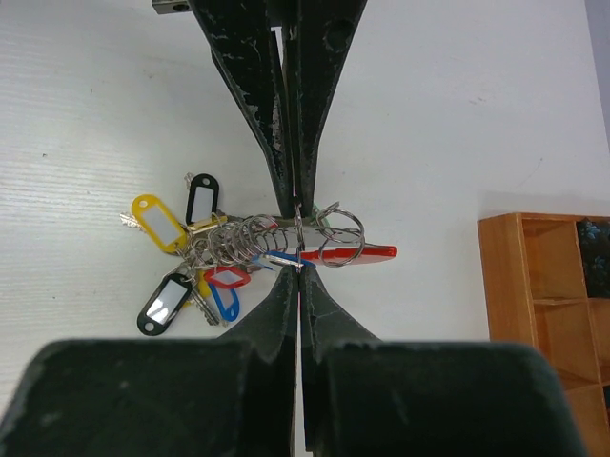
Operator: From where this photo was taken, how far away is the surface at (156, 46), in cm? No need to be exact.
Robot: 30 centimeters.
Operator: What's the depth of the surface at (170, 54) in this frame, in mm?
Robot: 298 millimeters.
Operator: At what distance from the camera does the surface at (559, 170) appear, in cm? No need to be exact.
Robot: 47 centimeters.
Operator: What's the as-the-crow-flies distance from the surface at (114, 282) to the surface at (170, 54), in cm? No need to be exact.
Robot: 18 centimeters.
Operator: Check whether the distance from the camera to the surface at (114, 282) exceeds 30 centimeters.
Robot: No.
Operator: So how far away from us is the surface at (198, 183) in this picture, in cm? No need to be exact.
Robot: 29 centimeters.
